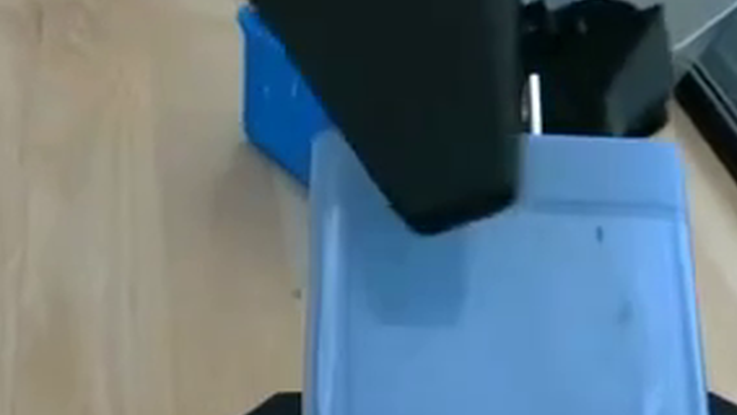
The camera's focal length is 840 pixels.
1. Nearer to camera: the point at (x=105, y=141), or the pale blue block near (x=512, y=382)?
pale blue block near (x=512, y=382)
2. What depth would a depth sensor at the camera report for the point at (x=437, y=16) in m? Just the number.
0.078
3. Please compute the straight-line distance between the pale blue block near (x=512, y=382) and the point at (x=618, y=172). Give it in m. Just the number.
0.027
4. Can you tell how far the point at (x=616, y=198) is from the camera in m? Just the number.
0.093
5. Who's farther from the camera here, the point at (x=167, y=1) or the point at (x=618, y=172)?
point at (x=167, y=1)
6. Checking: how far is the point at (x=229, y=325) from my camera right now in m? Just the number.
0.289
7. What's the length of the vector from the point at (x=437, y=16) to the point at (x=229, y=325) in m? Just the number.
0.225
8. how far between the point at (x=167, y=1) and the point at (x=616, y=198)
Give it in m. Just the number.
0.370
